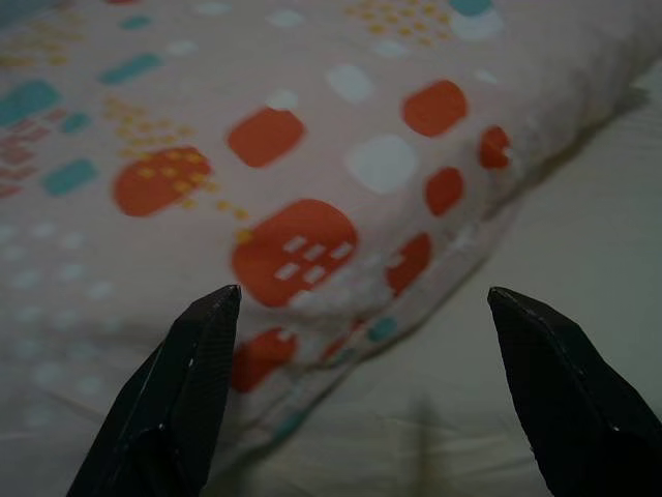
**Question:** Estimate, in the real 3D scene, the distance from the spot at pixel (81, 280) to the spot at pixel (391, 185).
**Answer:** roughly 119 mm

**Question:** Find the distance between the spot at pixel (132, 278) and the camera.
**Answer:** roughly 136 mm

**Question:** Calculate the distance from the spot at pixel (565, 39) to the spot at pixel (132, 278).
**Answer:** roughly 248 mm

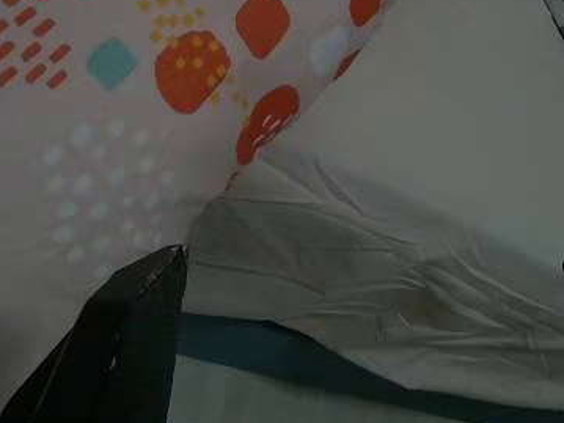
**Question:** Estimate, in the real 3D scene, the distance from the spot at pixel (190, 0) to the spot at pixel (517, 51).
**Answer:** roughly 407 mm

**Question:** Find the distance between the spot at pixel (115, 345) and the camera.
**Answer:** roughly 82 mm

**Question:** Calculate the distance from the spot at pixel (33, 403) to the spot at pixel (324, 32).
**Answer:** roughly 280 mm

